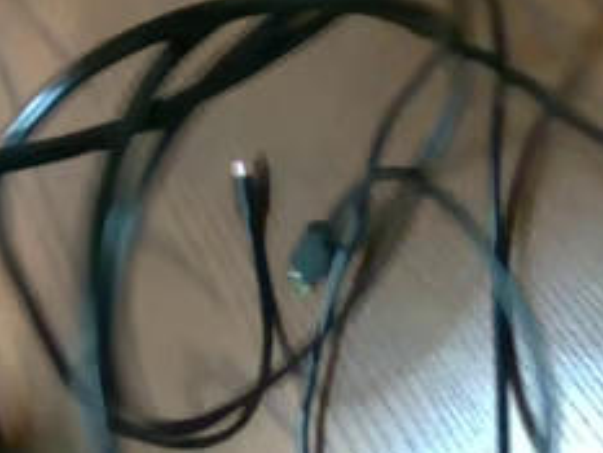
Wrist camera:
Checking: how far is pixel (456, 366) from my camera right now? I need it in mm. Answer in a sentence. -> The distance from the camera to pixel (456, 366) is 302 mm.
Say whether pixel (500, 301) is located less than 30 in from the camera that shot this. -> Yep.
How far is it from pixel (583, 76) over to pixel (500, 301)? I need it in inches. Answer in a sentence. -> The segment joining pixel (583, 76) and pixel (500, 301) has a length of 3.2 in.
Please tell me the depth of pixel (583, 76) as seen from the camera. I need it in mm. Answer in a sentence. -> Pixel (583, 76) sits 278 mm from the camera.
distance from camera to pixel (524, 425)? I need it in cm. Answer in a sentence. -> From the lens, pixel (524, 425) is about 28.2 cm away.
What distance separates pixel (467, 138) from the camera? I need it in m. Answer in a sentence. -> The estimated depth of pixel (467, 138) from the camera is 0.307 m.
